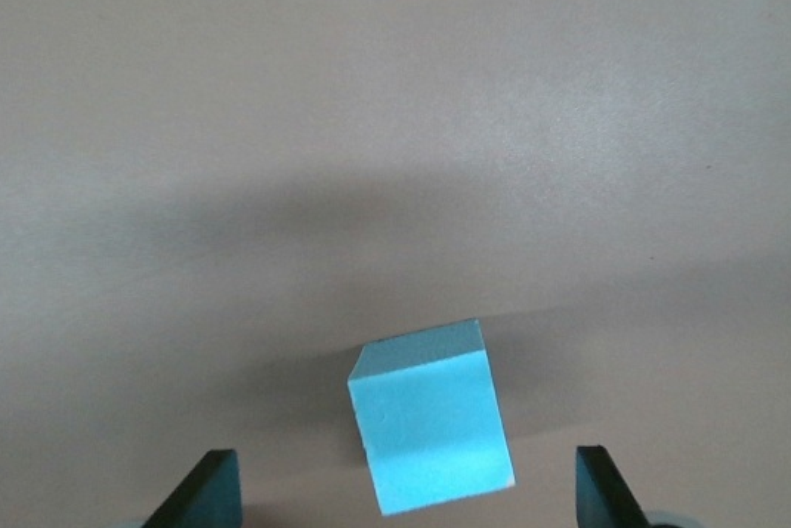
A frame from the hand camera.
The blue cube closer than 9 centimetres to the fingertips? (yes/no)
yes
